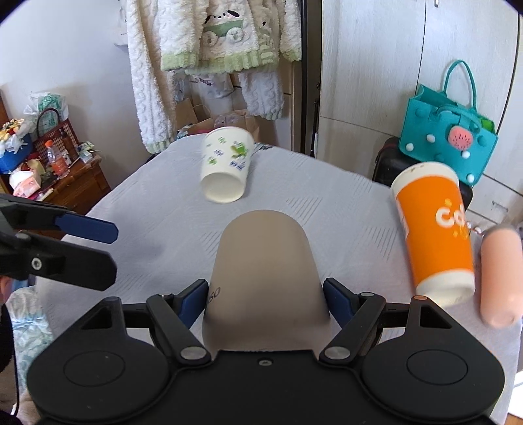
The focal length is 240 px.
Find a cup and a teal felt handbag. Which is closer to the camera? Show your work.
Cup: pixel (227, 148), depth ≈ 27.3 cm
Teal felt handbag: pixel (445, 131), depth ≈ 49.3 cm
Comparison: 27.3 < 49.3
Closer: cup
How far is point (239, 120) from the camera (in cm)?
96.7
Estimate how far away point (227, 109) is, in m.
1.26
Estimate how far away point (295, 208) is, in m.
0.28
